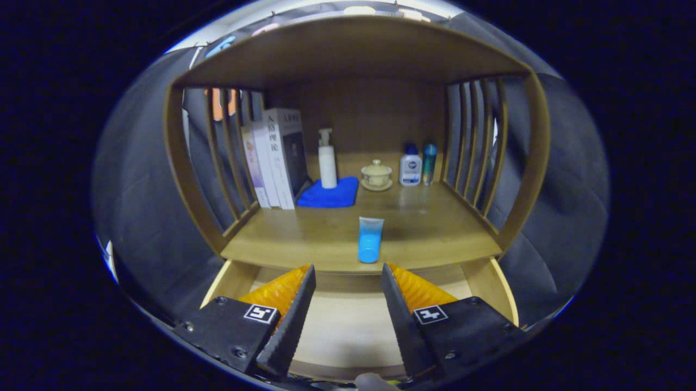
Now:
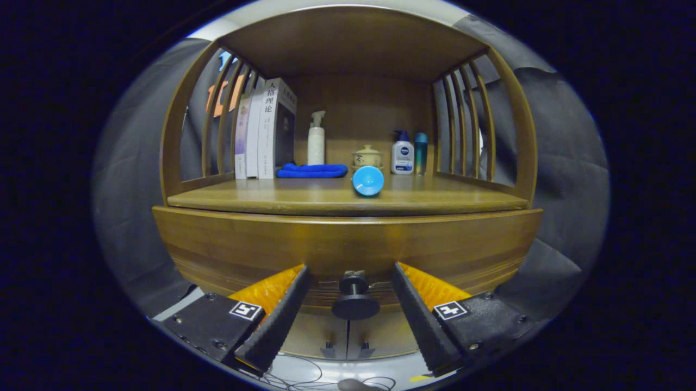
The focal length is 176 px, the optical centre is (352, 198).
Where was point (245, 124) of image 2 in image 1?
[256, 161]
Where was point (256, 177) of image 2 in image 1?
[279, 207]
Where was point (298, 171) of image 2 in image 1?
[315, 201]
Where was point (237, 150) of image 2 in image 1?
[256, 184]
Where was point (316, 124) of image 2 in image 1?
[325, 141]
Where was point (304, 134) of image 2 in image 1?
[314, 152]
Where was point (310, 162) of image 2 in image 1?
[323, 181]
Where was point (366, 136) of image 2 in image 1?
[375, 149]
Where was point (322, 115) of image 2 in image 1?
[329, 132]
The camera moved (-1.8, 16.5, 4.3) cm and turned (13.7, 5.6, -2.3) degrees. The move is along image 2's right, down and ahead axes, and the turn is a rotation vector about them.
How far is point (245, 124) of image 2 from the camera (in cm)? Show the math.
Same point in image 1: (256, 161)
Lens distortion: too large to triangulate
Estimated depth ~ 30.0 cm
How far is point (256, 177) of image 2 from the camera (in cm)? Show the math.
Same point in image 1: (279, 207)
Lens distortion: too large to triangulate
Estimated depth ~ 33.5 cm
